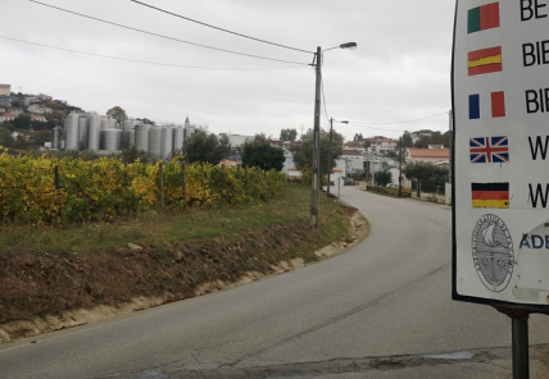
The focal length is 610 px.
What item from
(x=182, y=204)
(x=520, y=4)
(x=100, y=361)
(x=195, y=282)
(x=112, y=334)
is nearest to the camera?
(x=520, y=4)

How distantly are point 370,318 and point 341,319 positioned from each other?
49cm

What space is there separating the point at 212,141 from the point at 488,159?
60.6 metres

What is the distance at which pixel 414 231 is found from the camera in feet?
95.4

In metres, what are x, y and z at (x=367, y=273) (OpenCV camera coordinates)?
(2.33, 2.09, 15.80)

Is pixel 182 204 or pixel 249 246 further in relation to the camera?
pixel 182 204

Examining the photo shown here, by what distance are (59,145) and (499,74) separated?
59.2 meters

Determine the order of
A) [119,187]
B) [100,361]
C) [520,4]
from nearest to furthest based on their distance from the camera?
[520,4] < [100,361] < [119,187]

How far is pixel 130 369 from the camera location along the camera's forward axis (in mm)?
7184

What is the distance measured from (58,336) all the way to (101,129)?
63.0 metres

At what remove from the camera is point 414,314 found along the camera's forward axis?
10.5 meters

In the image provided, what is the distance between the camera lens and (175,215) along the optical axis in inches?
877

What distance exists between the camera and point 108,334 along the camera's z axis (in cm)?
910

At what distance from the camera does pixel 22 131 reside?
5739cm

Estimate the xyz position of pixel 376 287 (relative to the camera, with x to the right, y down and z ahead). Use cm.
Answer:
(217, 207, 1343)

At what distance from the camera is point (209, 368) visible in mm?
7258

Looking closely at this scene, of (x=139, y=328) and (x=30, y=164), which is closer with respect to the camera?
(x=139, y=328)

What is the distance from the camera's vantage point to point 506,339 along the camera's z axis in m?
8.80

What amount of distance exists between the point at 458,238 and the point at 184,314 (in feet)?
25.6

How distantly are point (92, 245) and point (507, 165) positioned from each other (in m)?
11.5

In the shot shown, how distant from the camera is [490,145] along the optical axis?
3.45m

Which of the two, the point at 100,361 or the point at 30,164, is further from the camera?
the point at 30,164

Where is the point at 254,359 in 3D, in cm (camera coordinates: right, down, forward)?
(-25, 205, 767)
